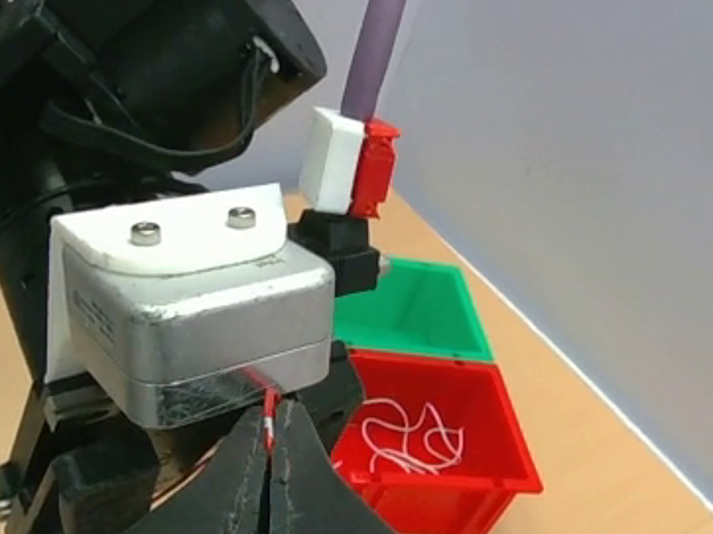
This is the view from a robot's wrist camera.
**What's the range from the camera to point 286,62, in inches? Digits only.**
8.4

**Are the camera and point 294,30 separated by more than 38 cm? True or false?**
False.

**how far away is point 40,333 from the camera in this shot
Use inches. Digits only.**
8.2

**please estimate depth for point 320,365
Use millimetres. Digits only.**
156

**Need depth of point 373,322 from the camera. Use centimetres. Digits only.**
72.2

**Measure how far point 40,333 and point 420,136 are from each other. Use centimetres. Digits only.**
74.1

